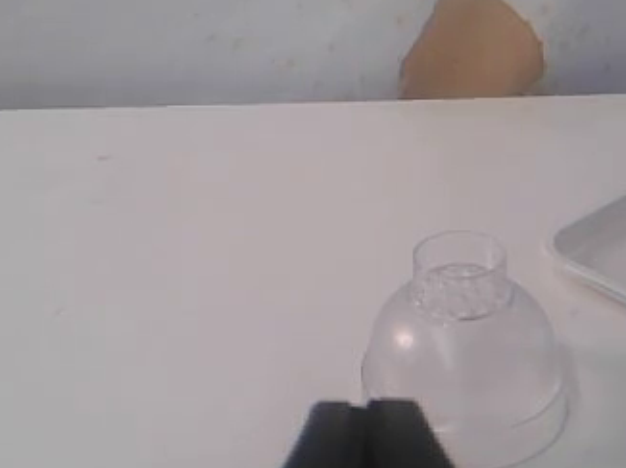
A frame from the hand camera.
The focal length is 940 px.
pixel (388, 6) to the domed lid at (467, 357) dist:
0.425 metres
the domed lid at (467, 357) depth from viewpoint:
0.375 metres
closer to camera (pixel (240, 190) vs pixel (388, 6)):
pixel (240, 190)
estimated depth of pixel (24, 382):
0.463 metres
